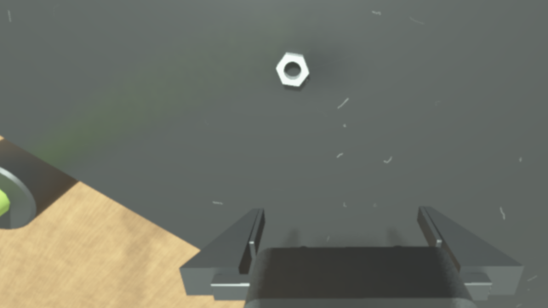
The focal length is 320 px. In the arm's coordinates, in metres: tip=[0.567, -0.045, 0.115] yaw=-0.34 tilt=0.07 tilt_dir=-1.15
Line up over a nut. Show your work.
Nut: pixel (285, 76)
Where the gripper would land: (322, 112)
Offset right in the picture ≈ -0.034 m
Offset up in the picture ≈ 0.040 m
Picture right, in the arm's axes = (cos(yaw), sin(yaw)) = (cos(-0.34), sin(-0.34)) = (0.943, -0.333)
Picture up, in the arm's axes = (-sin(yaw), cos(yaw)) = (0.333, 0.943)
Move = offset right × picture right + offset up × picture up = -0.034 × (0.943, -0.333) + 0.040 × (0.333, 0.943) = (-0.019, 0.049) m
New position = tip + move = (0.567, -0.045) + (-0.019, 0.049) = (0.548, 0.004) m
Length of the move = √((-0.019)² + 0.049²) = 0.053 m
Already lined up (within 0.02 m)? 0.053 ≥ 0.02, so no
